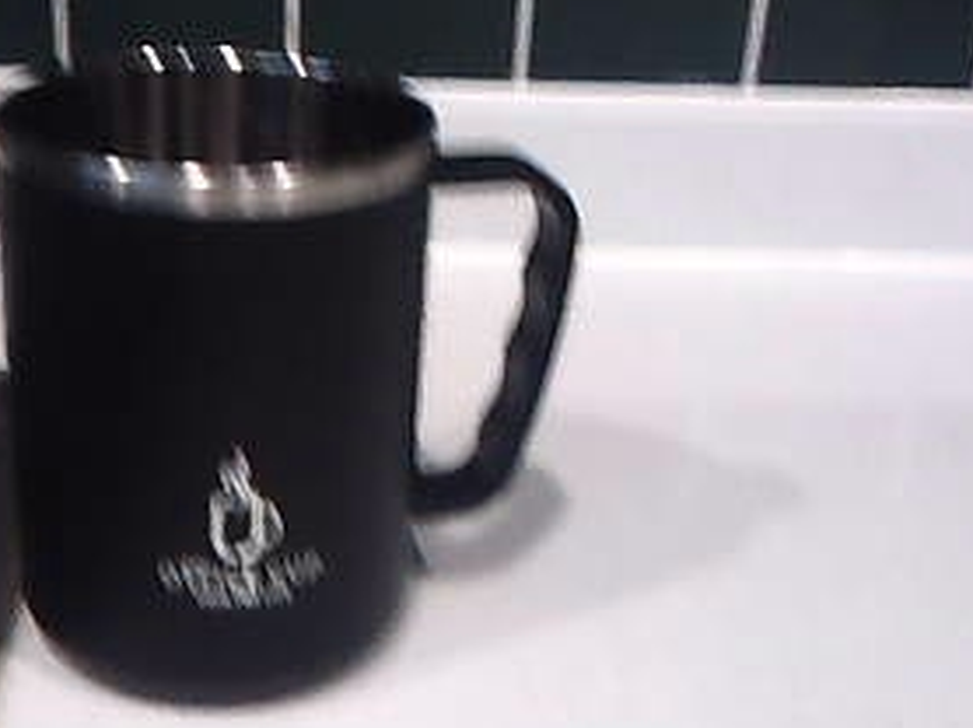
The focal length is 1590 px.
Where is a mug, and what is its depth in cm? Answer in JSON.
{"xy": [211, 208], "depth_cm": 26.9}
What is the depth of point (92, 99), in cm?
32.7
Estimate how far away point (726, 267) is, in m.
0.551
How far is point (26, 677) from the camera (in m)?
0.329
